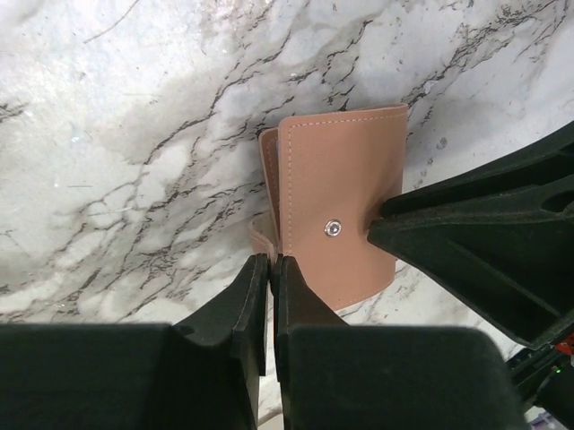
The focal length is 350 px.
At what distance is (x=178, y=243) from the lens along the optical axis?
0.17 meters

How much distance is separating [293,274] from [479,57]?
0.17 metres

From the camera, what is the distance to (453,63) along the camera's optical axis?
192 mm

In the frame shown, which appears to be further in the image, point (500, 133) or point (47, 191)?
point (500, 133)

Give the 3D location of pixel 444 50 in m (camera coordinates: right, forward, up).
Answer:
(0.083, 0.186, 0.090)

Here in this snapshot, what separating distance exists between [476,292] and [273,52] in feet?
0.45

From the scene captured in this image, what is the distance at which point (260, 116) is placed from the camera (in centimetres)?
16.2

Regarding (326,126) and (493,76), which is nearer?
(326,126)

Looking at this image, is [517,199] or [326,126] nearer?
[517,199]

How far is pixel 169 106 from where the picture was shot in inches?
5.74

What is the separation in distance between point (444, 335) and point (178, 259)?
0.521 ft

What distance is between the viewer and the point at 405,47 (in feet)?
0.58

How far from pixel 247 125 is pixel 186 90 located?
0.099 feet

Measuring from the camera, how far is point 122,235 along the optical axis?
159mm

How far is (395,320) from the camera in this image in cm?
26.2

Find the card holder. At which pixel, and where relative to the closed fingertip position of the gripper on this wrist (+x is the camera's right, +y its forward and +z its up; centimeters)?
(336,171), offset (2.7, 0.7, 4.0)

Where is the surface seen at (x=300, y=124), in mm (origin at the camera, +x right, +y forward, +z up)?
(4, 140, 38)

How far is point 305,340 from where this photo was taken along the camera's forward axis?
3.2 cm
